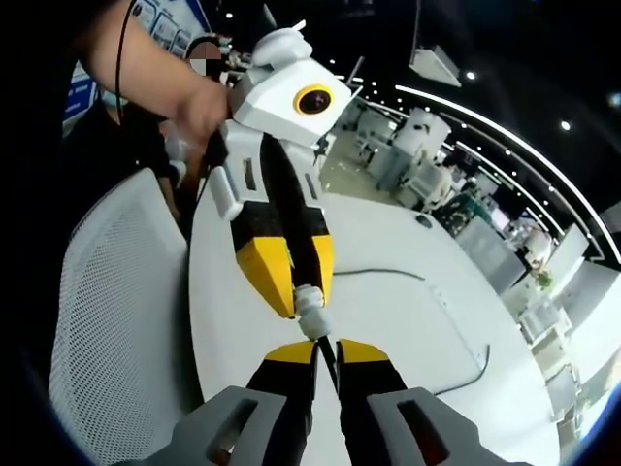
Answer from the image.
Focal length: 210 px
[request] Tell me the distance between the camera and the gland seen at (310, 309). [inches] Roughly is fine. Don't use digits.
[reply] Four inches
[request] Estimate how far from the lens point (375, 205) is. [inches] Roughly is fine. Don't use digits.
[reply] Thirty-two inches
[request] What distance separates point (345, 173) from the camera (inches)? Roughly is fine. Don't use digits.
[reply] One hundred forty-two inches
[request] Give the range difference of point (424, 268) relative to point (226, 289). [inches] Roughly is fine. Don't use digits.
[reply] Twelve inches
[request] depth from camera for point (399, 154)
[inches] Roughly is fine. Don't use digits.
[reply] One hundred twenty-seven inches
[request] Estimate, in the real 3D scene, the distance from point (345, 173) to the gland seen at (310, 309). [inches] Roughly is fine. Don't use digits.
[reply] One hundred forty-eight inches
